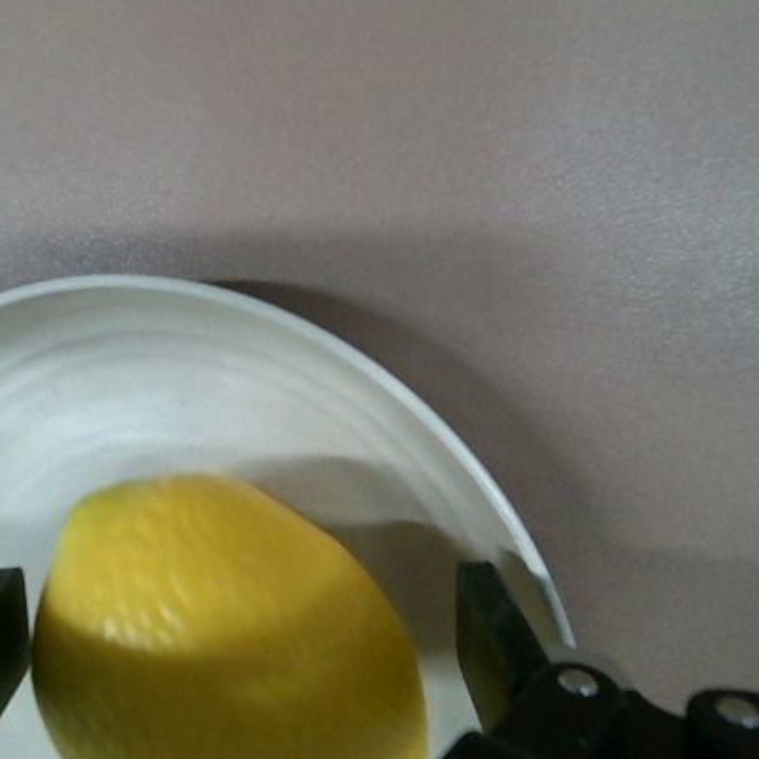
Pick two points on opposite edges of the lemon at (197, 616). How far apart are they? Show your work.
Actual size: about 6.9 cm
Opposite edges: (38, 616), (399, 616)
Size in pixels = 399 - 38 = 361 px
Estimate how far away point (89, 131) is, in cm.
18.7
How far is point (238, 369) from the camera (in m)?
0.169
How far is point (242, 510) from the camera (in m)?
0.141
